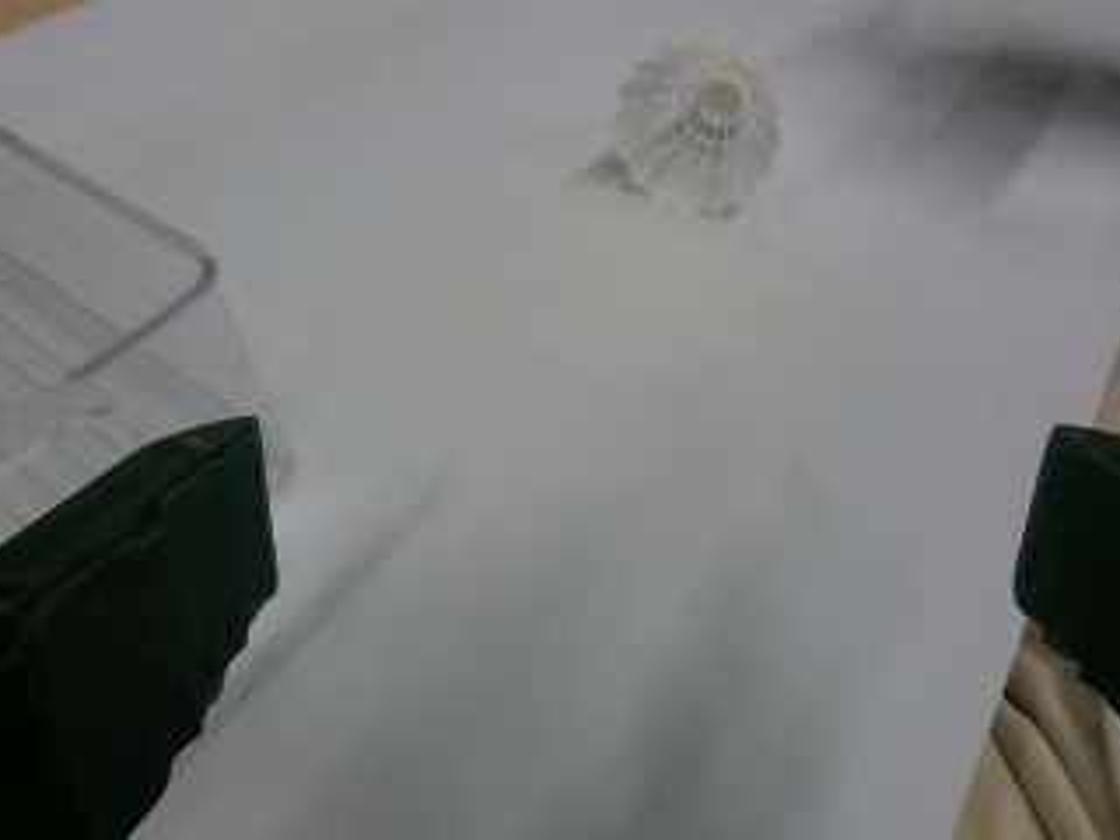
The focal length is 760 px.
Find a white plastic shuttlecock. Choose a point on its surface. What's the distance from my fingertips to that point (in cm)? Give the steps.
Where the fingertips would meet: pixel (639, 471), depth ≈ 11.4 cm
White plastic shuttlecock: pixel (694, 117), depth ≈ 28.9 cm
Ahead = object depth - fingertip depth = 28.9 - 11.4 = 17.5 cm
Right of the fingertips ≈ 3.6 cm
Down from the fingertips ≈ -12.3 cm
Distance = √(ahead² + right² + down²) = √(17.5² + 3.6² + (-12.3)²) = 21.7 cm
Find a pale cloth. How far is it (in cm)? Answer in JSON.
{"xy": [1072, 782], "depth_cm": 22.0}
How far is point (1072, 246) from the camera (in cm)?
30.4
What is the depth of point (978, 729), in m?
0.190
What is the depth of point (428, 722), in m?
0.185
